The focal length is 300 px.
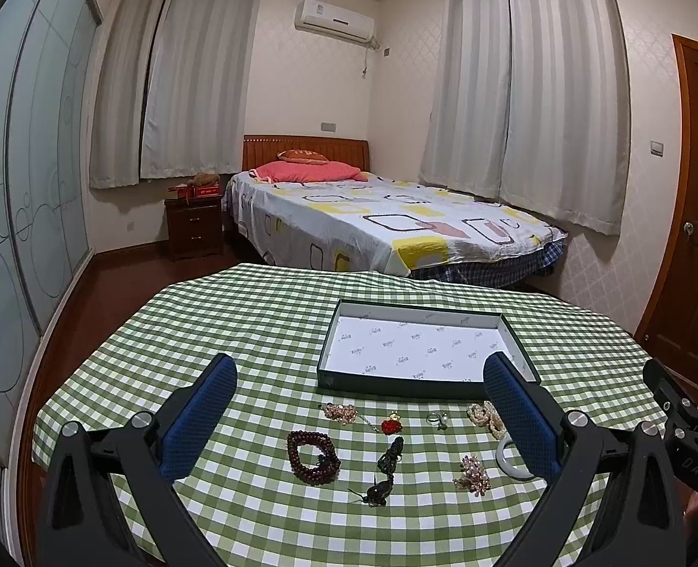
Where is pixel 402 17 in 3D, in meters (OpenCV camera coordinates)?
(0.504, -2.683, 2.079)

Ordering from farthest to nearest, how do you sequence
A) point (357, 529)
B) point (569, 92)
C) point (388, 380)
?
point (569, 92)
point (388, 380)
point (357, 529)

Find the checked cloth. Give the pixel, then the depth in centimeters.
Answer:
(264, 328), 51.1 centimeters

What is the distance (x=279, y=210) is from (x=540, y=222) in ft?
4.910

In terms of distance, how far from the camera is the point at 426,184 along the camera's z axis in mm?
2343

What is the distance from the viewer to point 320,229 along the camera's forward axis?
42.70 inches

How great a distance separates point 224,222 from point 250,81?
1.290 m

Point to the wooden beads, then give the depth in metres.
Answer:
(313, 457), 0.288 metres

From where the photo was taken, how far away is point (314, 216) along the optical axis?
1127 mm

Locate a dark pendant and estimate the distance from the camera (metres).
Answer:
(390, 459), 0.285 metres

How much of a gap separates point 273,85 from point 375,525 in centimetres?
292.3

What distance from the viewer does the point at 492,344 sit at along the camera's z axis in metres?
0.492

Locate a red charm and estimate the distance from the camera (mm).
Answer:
(391,426), 325 mm

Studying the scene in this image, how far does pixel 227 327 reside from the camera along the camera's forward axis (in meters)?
0.506

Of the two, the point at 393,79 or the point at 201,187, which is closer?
the point at 201,187

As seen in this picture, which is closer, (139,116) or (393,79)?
(139,116)

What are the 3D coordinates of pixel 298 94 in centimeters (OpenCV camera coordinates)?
(-49.0, -176.3, 237.7)

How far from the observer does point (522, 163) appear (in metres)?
1.582

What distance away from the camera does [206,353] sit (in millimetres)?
432

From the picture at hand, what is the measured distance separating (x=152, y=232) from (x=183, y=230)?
18.04 inches

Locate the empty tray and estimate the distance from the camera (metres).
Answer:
(427, 386), 0.367 metres

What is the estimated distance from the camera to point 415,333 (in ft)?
1.716
